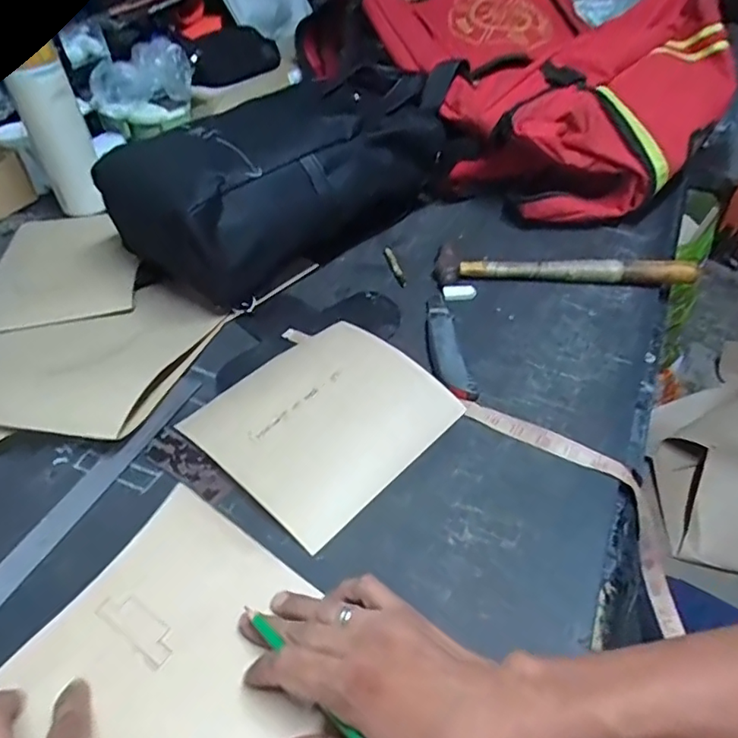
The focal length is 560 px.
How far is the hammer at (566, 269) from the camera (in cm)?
68.5
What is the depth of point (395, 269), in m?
0.71
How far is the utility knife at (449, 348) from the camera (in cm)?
60.1
